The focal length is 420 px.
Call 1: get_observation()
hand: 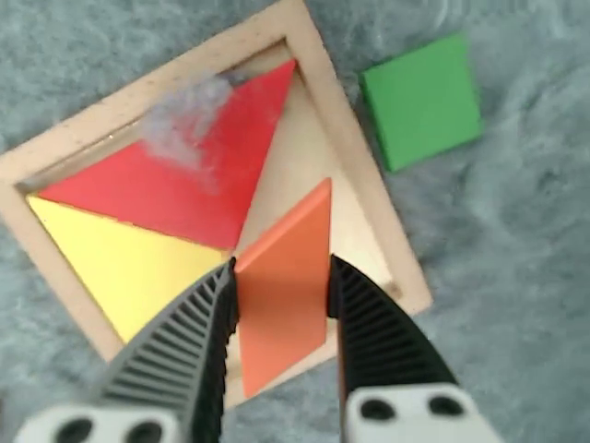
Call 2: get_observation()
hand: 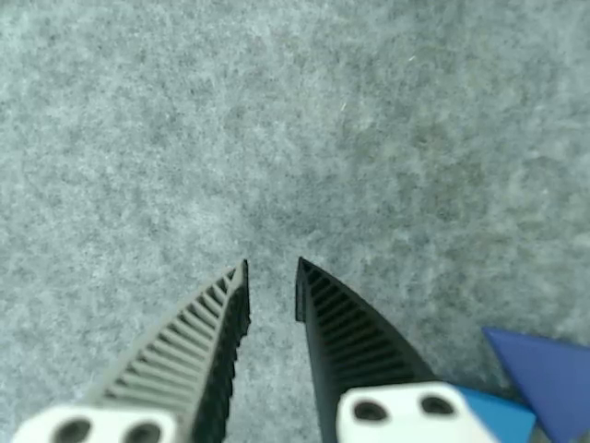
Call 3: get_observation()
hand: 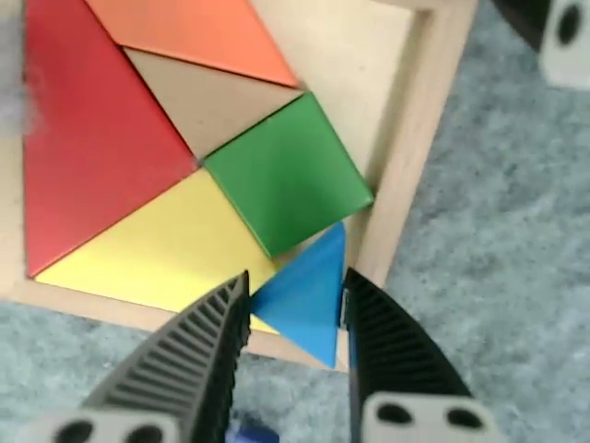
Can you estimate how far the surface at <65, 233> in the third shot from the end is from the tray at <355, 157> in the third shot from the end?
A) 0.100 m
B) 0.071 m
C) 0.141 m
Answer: A
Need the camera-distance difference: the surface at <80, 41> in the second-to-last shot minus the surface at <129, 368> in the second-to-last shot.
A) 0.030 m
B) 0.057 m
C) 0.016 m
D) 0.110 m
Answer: B
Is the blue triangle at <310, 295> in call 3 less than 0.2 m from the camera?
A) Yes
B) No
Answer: A
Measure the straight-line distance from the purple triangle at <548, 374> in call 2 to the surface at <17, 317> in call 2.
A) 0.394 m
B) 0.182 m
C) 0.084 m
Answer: B
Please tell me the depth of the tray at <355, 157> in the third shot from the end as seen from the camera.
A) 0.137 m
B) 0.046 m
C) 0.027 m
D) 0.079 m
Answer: A
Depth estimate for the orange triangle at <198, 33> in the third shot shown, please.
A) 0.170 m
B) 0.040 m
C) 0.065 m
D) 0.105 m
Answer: D
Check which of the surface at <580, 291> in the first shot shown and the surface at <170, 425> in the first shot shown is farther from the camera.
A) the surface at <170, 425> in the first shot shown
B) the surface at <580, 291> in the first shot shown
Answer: B
